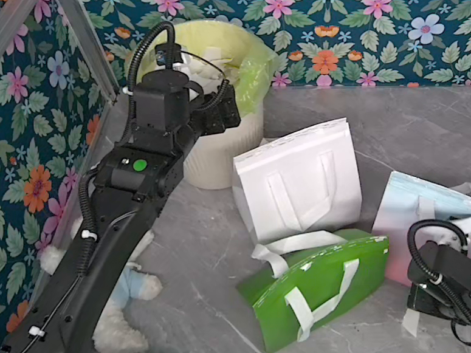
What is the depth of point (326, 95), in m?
1.232
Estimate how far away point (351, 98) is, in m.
1.221
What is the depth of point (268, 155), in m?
0.804
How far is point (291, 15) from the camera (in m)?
1.091
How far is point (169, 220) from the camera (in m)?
0.986
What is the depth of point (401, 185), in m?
0.781
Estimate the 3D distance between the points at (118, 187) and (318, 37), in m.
0.751
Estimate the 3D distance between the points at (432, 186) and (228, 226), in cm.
45.2
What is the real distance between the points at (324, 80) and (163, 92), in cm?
76.3
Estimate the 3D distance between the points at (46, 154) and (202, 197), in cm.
35.9
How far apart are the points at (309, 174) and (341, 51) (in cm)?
45.4
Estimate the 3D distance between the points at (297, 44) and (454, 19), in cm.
39.5
